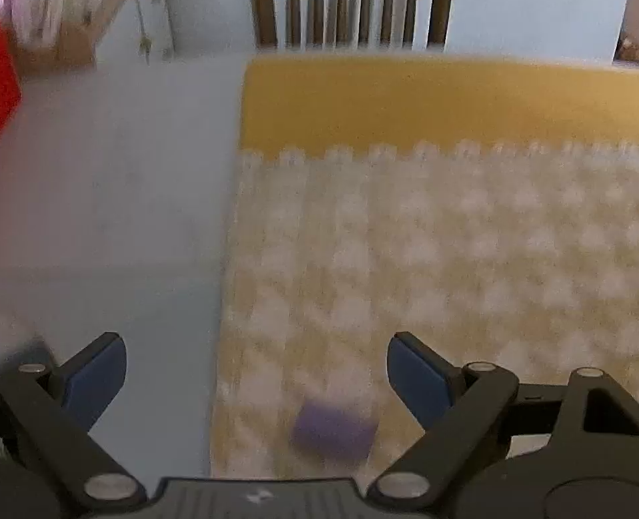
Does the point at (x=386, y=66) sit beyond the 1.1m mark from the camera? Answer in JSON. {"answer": false}
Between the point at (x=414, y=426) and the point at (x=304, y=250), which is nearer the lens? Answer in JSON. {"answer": "point at (x=414, y=426)"}
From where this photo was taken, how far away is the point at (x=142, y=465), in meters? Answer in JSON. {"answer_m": 0.215}
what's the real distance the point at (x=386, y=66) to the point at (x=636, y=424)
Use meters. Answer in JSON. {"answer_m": 0.463}
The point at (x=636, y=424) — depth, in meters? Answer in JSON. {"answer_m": 0.075}
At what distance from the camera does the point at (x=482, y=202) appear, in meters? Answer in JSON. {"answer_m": 0.343}
